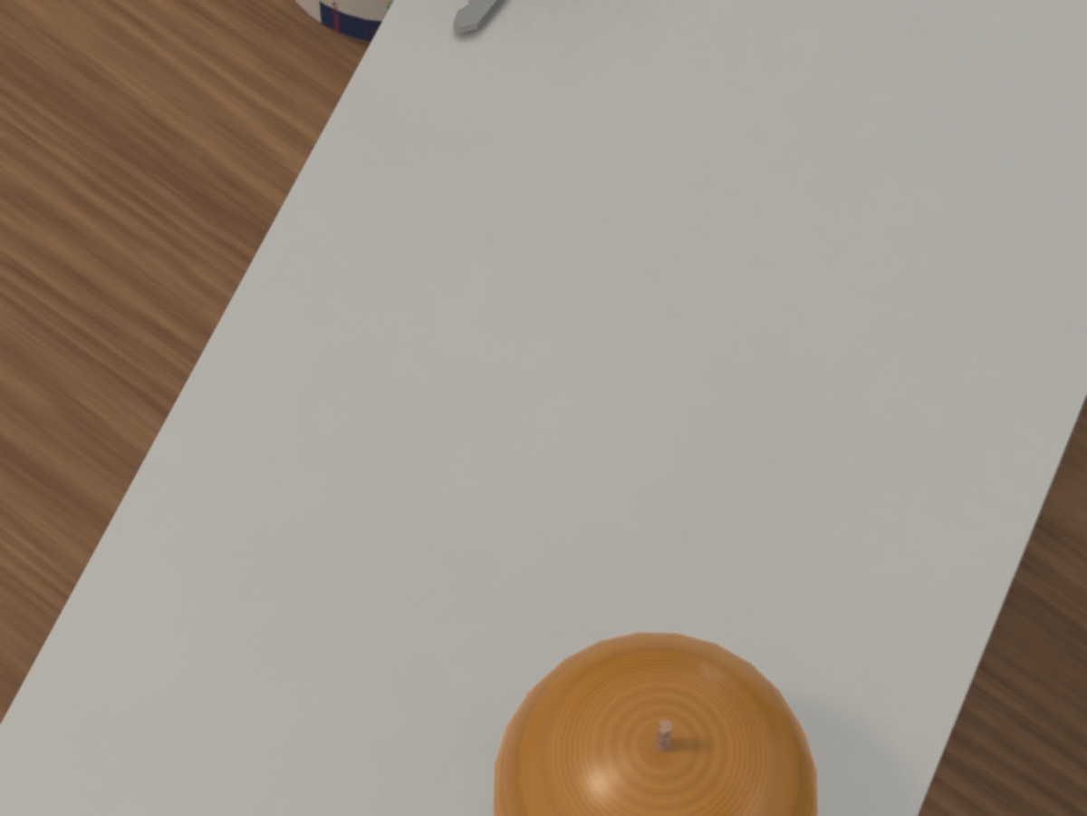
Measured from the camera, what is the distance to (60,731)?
24.31 inches

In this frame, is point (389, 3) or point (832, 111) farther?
point (389, 3)

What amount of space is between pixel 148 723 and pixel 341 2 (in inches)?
13.68

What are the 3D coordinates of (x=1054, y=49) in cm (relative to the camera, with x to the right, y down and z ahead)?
(11.2, -7.9, 68.9)

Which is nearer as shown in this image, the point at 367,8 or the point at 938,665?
the point at 938,665

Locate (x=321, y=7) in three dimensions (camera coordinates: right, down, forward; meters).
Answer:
(-0.065, -0.118, 0.925)

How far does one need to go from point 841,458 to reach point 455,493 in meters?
0.080

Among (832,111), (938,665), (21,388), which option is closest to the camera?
(938,665)

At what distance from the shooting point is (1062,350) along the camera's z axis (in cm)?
65.7

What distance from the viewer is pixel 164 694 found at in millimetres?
621

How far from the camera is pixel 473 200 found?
0.670 m

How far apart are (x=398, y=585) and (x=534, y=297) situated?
0.071 metres

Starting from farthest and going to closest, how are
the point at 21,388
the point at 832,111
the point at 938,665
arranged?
the point at 21,388 > the point at 832,111 > the point at 938,665

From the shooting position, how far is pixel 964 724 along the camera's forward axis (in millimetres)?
847

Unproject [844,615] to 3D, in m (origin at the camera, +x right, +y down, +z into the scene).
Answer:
(0.060, 0.042, 0.631)

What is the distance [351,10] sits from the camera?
917 millimetres

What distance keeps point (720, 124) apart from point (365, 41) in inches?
10.69

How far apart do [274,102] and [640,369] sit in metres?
0.302

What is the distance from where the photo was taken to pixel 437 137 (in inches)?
26.64

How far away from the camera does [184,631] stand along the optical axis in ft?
2.057

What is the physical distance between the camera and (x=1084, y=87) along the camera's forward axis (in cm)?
68.5

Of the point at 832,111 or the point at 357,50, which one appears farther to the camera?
the point at 357,50

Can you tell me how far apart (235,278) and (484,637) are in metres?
0.296
